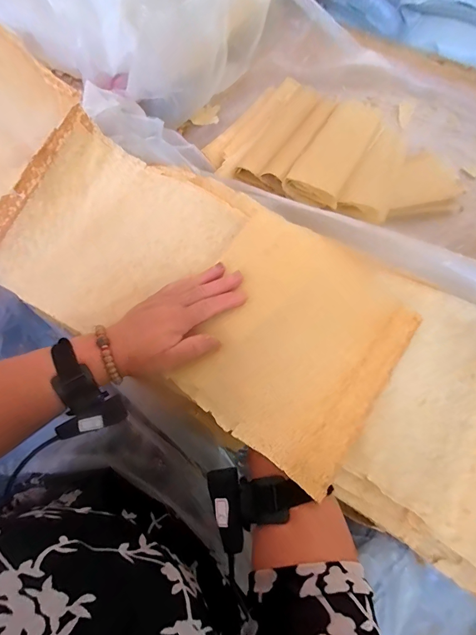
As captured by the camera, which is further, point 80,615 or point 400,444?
point 400,444

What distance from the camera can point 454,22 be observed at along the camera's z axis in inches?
46.64

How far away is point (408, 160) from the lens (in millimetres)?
681

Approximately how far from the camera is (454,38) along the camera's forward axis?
47.86 inches

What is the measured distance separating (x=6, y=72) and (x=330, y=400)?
0.678m

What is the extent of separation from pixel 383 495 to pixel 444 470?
7.9 cm

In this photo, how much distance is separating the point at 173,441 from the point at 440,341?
15.24 inches

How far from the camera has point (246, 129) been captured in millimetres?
722

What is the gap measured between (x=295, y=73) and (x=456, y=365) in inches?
29.42

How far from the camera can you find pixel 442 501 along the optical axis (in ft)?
1.218

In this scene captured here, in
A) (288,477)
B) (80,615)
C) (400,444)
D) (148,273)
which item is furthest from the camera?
(148,273)

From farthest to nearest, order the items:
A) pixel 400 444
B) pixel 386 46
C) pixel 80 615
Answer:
pixel 386 46 → pixel 400 444 → pixel 80 615

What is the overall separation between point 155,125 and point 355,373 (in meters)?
0.562

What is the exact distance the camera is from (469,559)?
1.255 feet

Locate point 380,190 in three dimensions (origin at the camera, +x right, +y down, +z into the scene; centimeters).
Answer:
(26.6, -23.7, 64.2)

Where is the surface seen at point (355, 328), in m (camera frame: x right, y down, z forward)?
(0.137, 0.013, 0.402)

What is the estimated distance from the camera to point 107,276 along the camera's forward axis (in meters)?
0.453

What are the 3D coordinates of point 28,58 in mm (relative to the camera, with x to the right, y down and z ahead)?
(-326, -402, 535)

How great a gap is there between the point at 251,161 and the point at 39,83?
0.366 meters

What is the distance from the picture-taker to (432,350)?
41.6 centimetres

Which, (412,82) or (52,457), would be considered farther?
(412,82)

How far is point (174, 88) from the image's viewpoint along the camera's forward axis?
2.128ft

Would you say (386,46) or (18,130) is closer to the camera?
(18,130)
